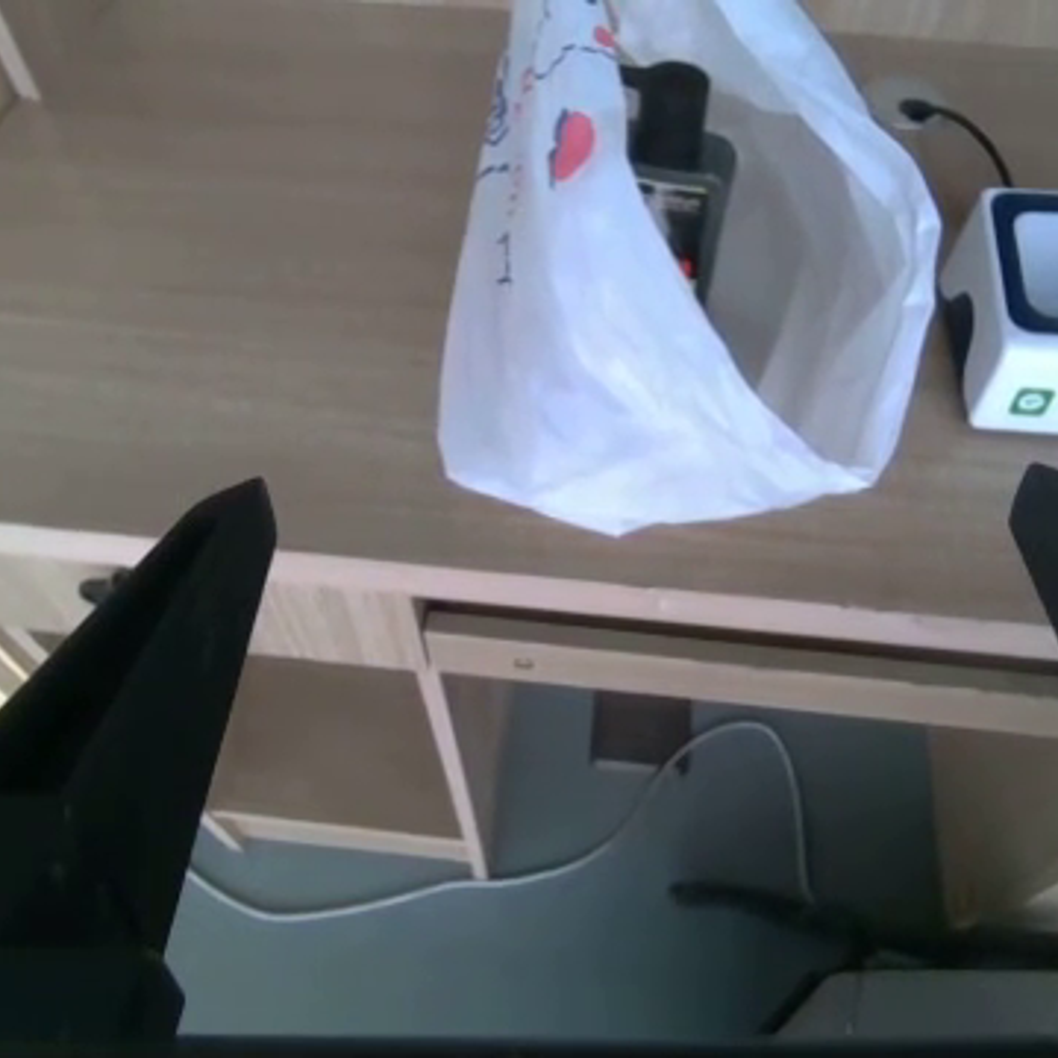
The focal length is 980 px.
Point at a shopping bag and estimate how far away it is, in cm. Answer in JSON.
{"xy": [671, 295], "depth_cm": 33.0}
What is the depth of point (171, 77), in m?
0.641
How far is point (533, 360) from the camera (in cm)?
37.3
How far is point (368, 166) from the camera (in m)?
0.590
